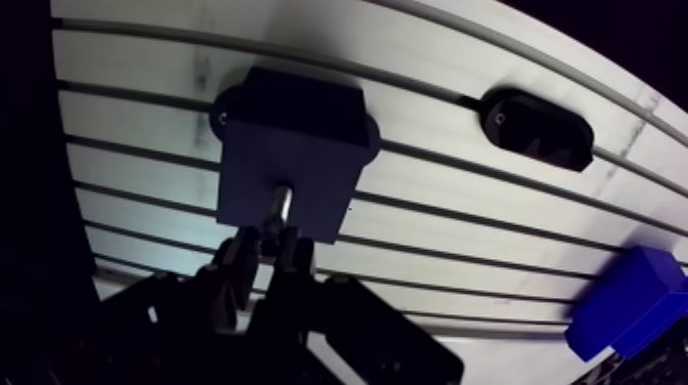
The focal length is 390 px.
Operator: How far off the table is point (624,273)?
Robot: Its height is 16 millimetres.
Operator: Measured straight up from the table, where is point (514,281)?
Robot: It's 0 millimetres up.
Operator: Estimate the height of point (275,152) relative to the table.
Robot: It's 70 millimetres up.
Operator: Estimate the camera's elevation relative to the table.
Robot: The camera is at 236 millimetres.
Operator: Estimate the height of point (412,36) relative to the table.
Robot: Its height is 0 millimetres.
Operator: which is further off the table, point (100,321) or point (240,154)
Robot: Point (100,321) is higher.
